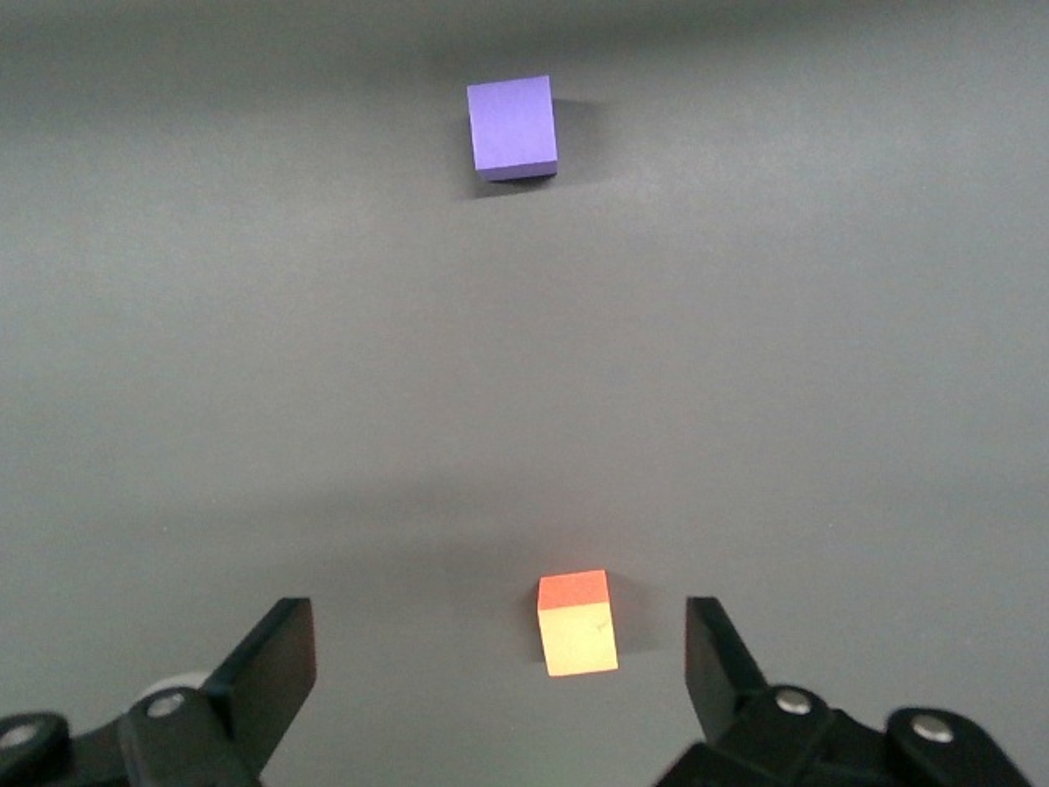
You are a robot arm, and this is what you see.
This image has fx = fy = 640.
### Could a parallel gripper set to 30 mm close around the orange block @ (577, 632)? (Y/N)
N

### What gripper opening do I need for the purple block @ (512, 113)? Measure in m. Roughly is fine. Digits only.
0.06

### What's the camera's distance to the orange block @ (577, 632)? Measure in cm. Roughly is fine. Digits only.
53

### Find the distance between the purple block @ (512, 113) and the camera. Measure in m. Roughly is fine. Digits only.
0.46

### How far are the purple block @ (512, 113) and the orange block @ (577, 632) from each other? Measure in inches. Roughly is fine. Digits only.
16

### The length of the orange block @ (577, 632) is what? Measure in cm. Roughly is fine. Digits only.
8

